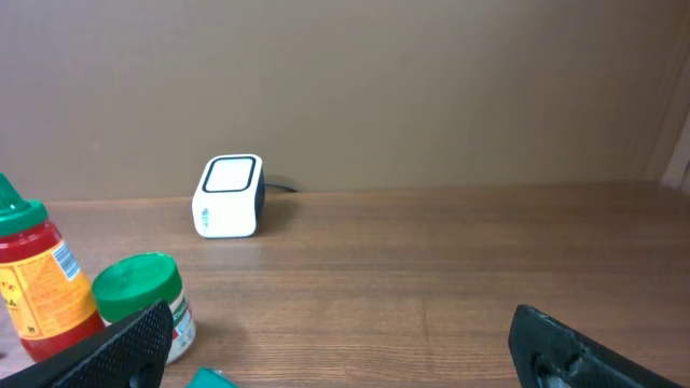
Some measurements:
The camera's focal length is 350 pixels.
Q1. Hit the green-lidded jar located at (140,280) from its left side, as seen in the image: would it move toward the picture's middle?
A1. Yes

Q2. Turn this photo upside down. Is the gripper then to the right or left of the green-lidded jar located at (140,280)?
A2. Left

